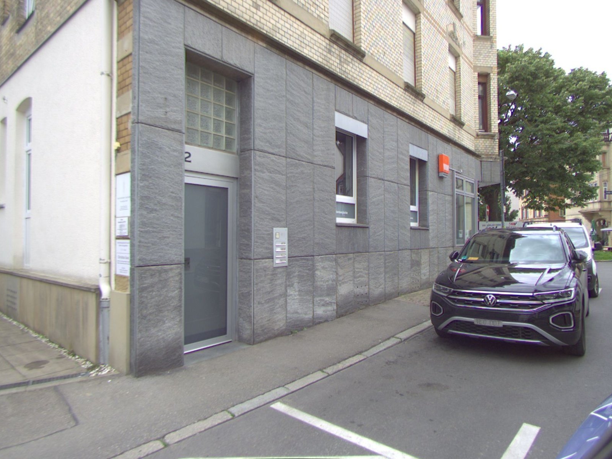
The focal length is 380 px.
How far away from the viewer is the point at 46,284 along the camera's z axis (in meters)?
5.21

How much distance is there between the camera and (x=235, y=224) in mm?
5296

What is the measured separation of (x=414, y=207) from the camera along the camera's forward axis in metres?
9.66

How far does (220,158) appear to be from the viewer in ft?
16.6

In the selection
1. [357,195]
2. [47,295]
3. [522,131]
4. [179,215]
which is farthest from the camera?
[522,131]

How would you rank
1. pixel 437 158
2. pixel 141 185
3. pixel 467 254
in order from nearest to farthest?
pixel 141 185 → pixel 467 254 → pixel 437 158

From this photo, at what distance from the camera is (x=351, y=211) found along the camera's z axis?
7.57 metres

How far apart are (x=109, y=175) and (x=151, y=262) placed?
1129 mm

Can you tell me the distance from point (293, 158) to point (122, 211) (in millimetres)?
2531

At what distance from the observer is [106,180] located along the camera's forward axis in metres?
4.21

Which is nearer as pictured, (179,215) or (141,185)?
(141,185)

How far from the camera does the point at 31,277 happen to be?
221 inches

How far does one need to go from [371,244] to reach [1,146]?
299 inches

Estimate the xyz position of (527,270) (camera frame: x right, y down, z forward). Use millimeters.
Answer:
(2778, 496, 4833)

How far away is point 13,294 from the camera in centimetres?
622

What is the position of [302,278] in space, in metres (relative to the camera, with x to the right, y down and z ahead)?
(-0.06, 0.72, 5.82)

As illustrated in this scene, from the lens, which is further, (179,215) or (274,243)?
(274,243)

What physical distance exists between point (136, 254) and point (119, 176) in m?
0.96

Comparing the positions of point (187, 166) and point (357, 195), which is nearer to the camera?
point (187, 166)

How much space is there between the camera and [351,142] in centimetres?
766

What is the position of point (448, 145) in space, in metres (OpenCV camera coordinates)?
(4.06, -2.30, 10.88)

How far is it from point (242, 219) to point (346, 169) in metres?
3.16

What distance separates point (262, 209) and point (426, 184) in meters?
5.95
